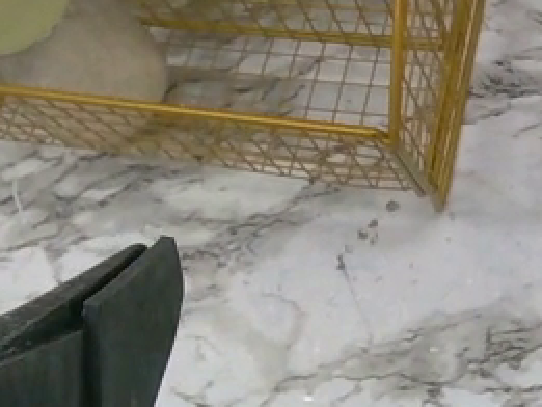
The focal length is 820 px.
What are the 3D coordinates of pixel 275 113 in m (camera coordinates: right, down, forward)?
(0.003, -0.045, 0.415)

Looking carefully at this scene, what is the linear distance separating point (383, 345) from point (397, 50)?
160 millimetres

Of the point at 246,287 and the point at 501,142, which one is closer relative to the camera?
the point at 501,142

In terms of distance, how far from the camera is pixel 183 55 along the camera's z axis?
0.44 meters

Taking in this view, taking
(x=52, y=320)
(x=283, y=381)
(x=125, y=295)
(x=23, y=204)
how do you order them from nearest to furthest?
(x=52, y=320)
(x=125, y=295)
(x=283, y=381)
(x=23, y=204)

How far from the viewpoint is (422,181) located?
0.32 meters

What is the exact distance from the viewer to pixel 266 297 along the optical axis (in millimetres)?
392

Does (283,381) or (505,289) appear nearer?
(505,289)

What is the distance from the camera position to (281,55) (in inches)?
16.62

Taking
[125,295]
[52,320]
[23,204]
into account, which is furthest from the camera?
[23,204]

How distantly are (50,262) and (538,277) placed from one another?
0.796 ft

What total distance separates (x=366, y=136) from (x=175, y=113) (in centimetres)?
7.0

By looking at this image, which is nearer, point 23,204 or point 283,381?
point 283,381

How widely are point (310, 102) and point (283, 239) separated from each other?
0.07 meters

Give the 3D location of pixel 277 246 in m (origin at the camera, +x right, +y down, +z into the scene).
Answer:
(0.004, 0.020, 0.397)

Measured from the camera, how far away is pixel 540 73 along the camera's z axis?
372mm

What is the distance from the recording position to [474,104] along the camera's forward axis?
0.38 meters

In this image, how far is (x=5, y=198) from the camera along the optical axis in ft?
1.50

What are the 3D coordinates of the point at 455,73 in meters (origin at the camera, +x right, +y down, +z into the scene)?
(0.081, -0.057, 0.351)

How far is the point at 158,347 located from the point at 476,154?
10.00 inches

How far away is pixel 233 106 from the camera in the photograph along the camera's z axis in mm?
424

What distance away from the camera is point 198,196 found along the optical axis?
419mm

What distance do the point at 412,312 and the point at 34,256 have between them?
7.75 inches
